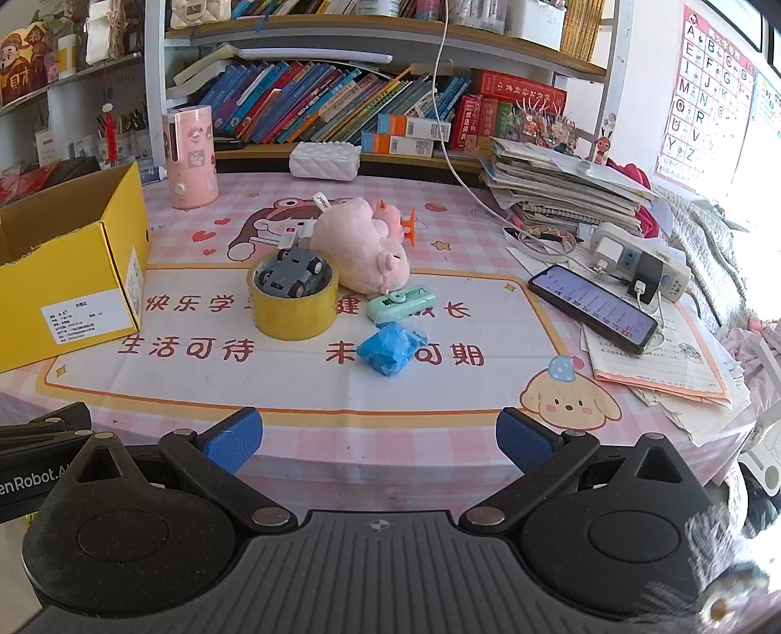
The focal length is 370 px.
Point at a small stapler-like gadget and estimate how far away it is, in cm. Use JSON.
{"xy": [401, 301], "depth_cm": 33.1}
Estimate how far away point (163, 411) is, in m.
0.231
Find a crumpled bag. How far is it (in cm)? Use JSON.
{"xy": [391, 349], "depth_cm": 27.4}
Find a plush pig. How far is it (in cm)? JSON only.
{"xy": [361, 244], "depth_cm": 32.8}
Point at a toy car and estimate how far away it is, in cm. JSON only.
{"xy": [292, 276], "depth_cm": 30.8}
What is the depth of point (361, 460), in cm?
22.4
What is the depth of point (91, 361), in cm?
25.4
